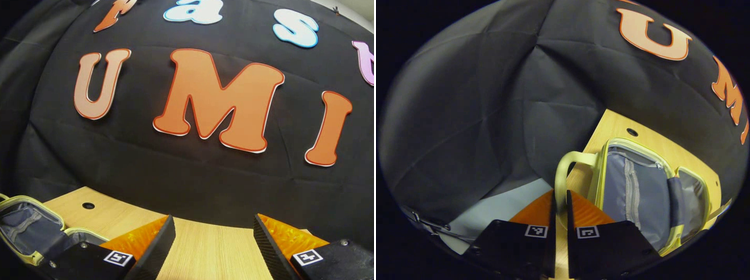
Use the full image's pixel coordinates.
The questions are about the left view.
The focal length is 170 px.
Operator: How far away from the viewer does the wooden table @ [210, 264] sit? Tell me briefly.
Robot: In this image, the depth of the wooden table @ [210, 264] is roughly 368mm.
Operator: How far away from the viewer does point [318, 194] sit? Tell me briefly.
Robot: In this image, the depth of point [318, 194] is roughly 465mm.
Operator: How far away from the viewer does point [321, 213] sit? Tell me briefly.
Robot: In this image, the depth of point [321, 213] is roughly 472mm.
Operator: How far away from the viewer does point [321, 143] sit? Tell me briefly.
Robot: In this image, the depth of point [321, 143] is roughly 437mm.
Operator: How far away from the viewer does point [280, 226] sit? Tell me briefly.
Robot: In this image, the depth of point [280, 226] is roughly 98mm.
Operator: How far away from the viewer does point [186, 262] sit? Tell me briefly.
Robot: In this image, the depth of point [186, 262] is roughly 371mm.
